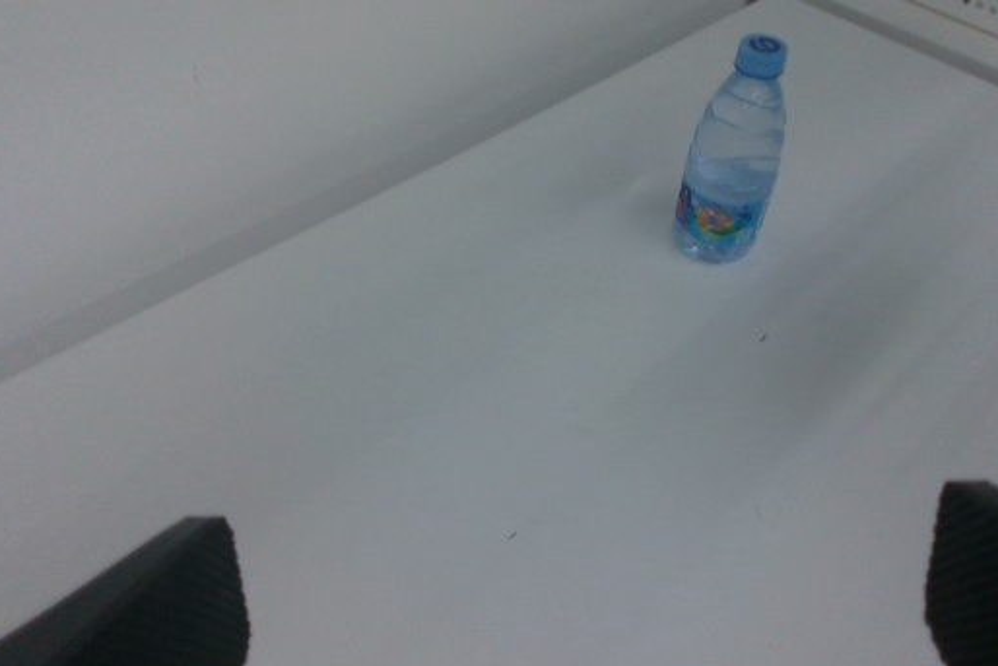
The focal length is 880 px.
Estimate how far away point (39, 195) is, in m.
0.575
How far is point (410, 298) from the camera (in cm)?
63.5
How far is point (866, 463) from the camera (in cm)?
54.8
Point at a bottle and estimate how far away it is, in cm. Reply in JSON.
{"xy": [727, 152], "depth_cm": 59.1}
